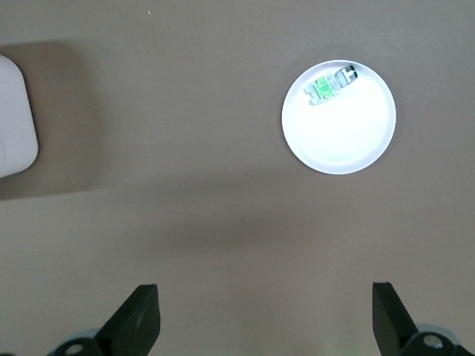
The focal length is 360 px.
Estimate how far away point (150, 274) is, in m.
0.65
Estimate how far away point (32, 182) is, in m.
0.63
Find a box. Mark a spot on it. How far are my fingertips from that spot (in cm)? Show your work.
Where the fingertips would meet: pixel (265, 289), depth ≈ 16.4 cm
Box: pixel (8, 119), depth ≈ 55.1 cm
Ahead = object depth − fingertip depth = 55.1 − 16.4 = 38.7 cm
Right of the fingertips ≈ -42.0 cm
Down from the fingertips ≈ -11.9 cm
Total distance = √(ahead² + right² + down²) = √(38.7² + (-42.0)² + (-11.9)²) = 58.3 cm
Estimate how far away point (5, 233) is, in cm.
64.7
